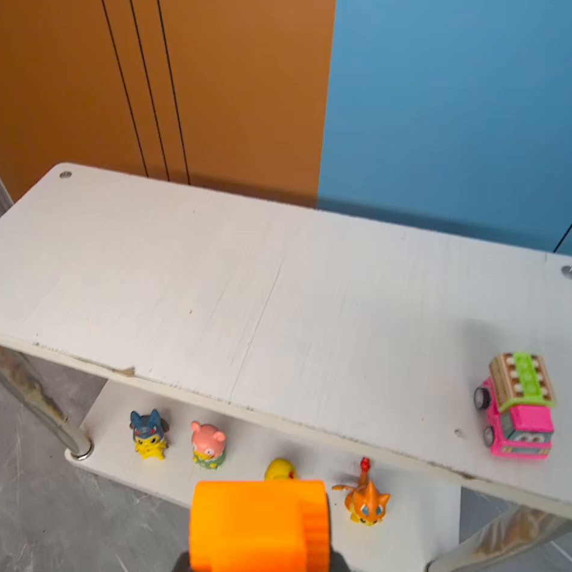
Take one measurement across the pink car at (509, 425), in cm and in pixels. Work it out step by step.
Physical size ≈ 3.0 cm
Endpoints: (495, 455), (520, 405)
Size in the image = √((520 − 495)² + (455 − 405)²) = 56 px
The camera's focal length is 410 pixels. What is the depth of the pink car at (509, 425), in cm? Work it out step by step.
Distance from the camera = focal length × physical size ÷ size in the image = 410 × 3.0 ÷ 56 = 22.0 cm
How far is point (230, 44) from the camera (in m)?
0.47
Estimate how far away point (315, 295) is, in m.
0.31
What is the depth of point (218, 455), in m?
0.49
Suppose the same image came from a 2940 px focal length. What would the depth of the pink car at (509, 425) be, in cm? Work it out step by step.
Distance from the camera = focal length × physical size ÷ size in the image = 2940 × 3.0 ÷ 56 = 157.5 cm
